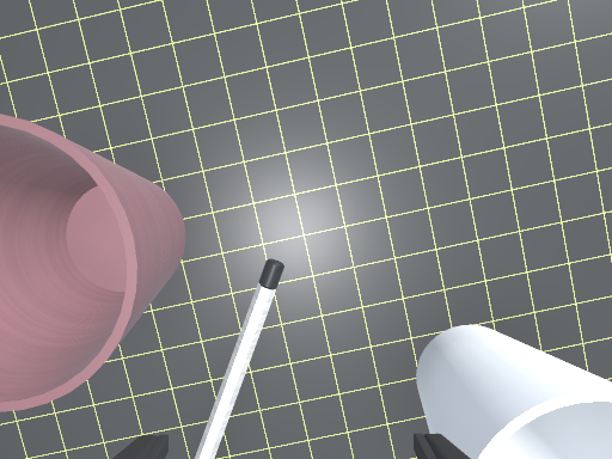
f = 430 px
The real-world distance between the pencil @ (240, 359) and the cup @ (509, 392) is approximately 5 inches.
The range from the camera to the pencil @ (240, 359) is 8 inches.
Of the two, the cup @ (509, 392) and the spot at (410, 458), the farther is the spot at (410, 458).
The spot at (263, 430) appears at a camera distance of 9 inches.
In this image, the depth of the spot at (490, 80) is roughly 8 inches.
